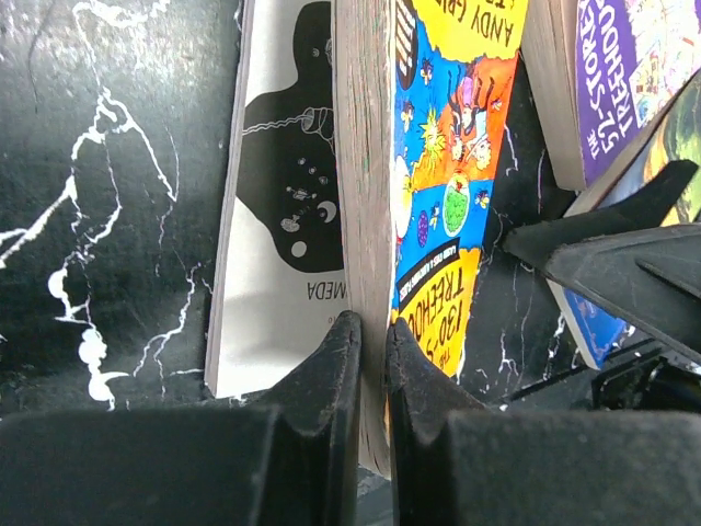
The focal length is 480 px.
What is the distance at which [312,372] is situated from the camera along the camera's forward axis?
0.098m

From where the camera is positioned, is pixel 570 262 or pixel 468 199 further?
pixel 468 199

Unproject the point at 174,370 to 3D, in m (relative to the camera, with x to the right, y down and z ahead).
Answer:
(-0.070, 0.043, 0.193)

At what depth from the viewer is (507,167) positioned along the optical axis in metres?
0.274

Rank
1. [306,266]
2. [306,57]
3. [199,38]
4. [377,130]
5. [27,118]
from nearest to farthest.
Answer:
[377,130], [27,118], [199,38], [306,57], [306,266]

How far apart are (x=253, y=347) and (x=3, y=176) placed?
0.108 metres

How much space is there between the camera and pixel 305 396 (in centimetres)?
8.4

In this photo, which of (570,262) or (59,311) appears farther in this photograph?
(570,262)

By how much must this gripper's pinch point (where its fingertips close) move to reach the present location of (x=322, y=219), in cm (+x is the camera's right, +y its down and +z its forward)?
(-2.0, -3.8, 6.5)

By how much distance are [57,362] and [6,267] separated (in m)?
0.037

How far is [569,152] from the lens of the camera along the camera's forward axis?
280 mm

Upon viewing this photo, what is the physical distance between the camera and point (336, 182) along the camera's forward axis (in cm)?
21.3

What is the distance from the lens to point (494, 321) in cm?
30.1

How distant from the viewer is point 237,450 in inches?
1.27

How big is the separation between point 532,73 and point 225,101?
0.577 feet

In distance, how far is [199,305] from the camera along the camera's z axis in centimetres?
19.3

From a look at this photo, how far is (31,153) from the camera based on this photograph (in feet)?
0.500

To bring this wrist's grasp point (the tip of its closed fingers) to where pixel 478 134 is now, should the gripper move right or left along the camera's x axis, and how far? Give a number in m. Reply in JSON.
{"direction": "right", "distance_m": 0.051}

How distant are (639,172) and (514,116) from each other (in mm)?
132

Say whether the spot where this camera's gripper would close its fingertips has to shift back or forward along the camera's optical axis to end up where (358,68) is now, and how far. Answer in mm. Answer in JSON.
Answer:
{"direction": "back", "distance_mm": 19}

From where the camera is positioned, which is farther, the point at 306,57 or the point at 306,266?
the point at 306,266

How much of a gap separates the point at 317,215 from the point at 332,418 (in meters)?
0.148

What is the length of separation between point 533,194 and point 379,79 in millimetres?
198

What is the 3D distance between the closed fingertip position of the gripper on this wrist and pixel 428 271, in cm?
6.0

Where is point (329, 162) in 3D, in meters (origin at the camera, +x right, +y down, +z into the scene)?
(-0.009, -0.044, 0.209)

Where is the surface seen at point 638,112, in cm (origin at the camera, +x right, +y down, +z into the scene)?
(19.0, -9.9, 29.8)

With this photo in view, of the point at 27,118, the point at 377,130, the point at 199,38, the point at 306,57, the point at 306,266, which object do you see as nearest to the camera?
the point at 377,130
